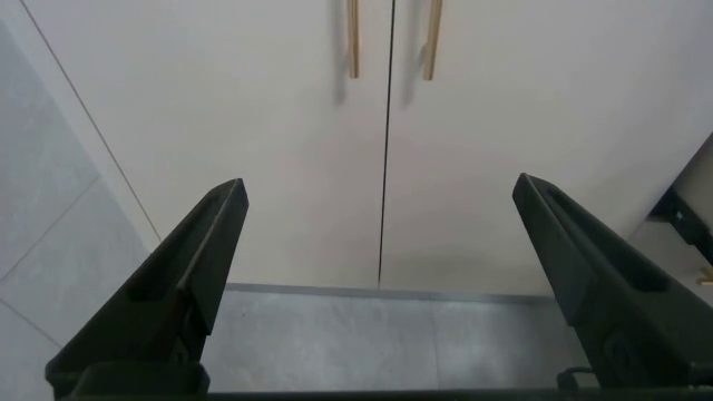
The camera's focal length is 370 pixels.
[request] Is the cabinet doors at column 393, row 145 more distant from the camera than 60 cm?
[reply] No.
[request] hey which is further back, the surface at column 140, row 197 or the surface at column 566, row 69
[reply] The surface at column 140, row 197.
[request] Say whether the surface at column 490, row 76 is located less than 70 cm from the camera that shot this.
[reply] Yes.
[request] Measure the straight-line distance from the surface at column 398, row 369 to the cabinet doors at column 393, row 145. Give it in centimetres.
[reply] 46.6 cm.
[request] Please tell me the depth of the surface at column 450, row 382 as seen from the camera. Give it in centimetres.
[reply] 69.5 cm.
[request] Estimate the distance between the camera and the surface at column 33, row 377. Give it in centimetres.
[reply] 45.0 cm.
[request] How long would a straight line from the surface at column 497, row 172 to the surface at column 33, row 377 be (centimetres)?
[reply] 67.2 cm.
